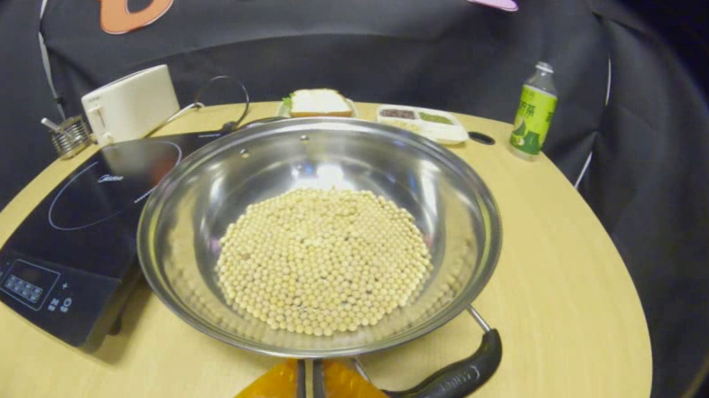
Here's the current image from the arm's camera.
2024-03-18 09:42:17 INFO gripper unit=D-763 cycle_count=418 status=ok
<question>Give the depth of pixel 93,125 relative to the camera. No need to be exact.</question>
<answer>Around 0.38m.</answer>
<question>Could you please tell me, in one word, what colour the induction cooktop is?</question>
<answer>Black</answer>
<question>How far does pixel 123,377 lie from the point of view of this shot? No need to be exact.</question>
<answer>It's 0.12m away.</answer>
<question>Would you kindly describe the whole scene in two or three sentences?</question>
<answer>A large metal pan filled with small, round, pale beans sits in the middle of a light wooden table with a curved edge. Around it are a flat electric cooktop, a toaster, a sandwich-like item on a plate, a sectioned tray and a drink bottle with a green label. Dark fabric hangs behind the table.</answer>
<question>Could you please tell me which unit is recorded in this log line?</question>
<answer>The unit recorded in the log line is D-763.</answer>
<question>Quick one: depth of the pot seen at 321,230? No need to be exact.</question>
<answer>About 0.25m.</answer>
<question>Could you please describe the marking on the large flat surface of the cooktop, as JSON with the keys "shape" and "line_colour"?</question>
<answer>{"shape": "circle", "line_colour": "white"}</answer>
